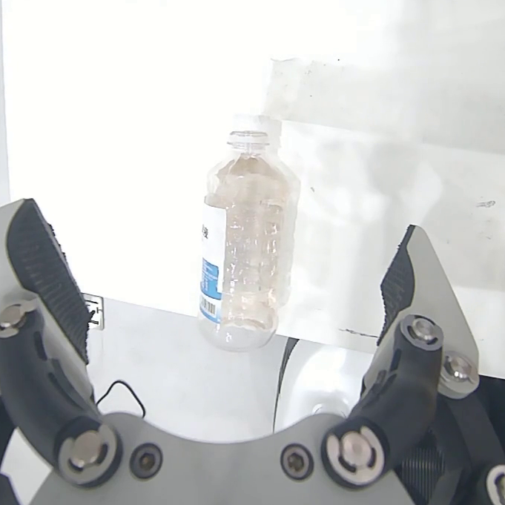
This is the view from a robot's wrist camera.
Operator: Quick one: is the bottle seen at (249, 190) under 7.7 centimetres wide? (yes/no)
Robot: Yes
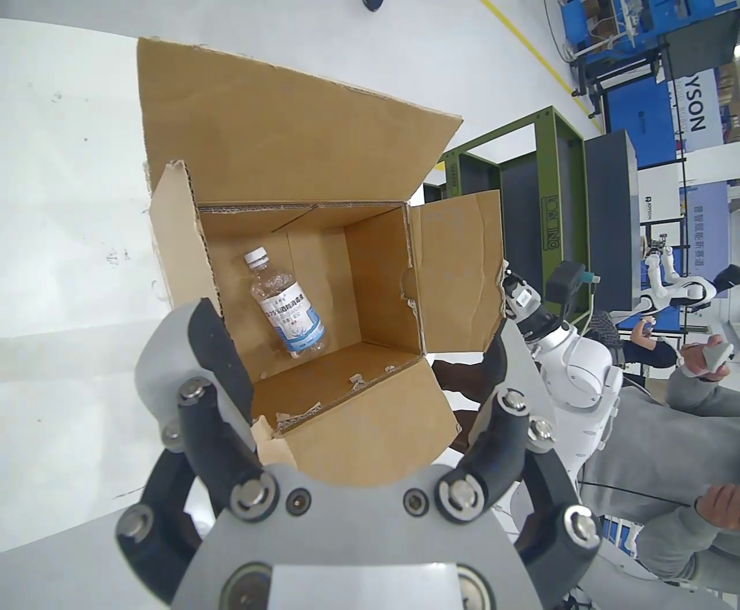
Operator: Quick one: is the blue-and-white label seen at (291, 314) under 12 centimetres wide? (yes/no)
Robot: Yes
